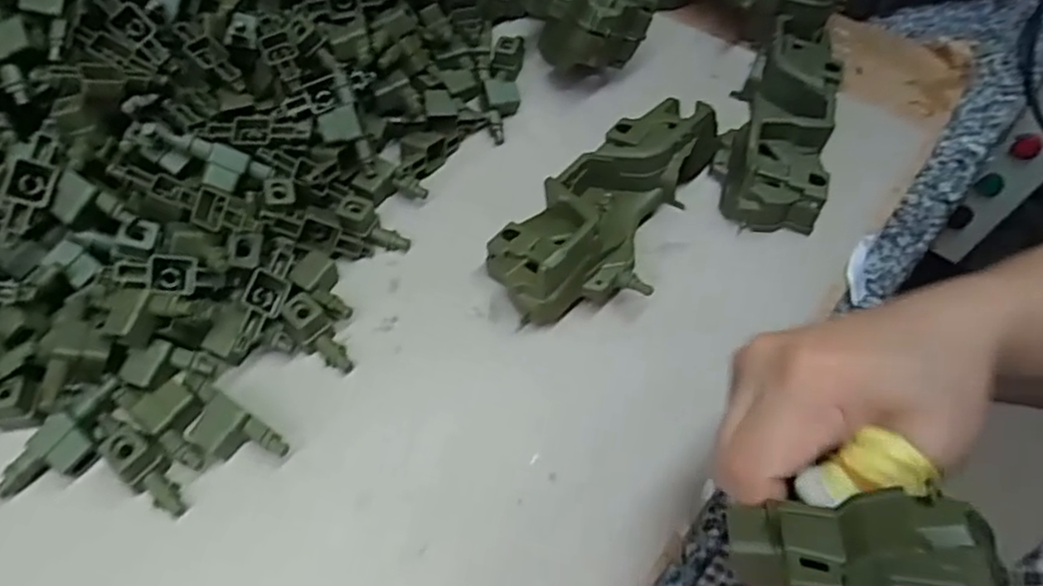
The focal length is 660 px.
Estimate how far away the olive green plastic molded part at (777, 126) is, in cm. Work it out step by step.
Edge pixels: (823, 26), (770, 231)
True span ≈ 13.9 cm
Span in the image = √((823 - 770)² + (231 - 26)²) = 212 px
Depth = focal length × true span / span in the image = 660 × 13.9 / 212 = 43.3 cm
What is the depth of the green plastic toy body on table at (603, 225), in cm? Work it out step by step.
Edge pixels: (497, 283), (714, 110)
True span ≈ 16.2 cm
Span in the image = √((714 - 497)² + (283 - 110)²) = 278 px
Depth = focal length × true span / span in the image = 660 × 16.2 / 278 = 38.5 cm
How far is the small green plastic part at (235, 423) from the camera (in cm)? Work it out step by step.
Edge pixels: (207, 400), (284, 455)
True span ≈ 4.5 cm
Span in the image = √((284 - 207)² + (455 - 400)²) = 95 px
Depth = focal length × true span / span in the image = 660 × 4.5 / 95 = 31.3 cm
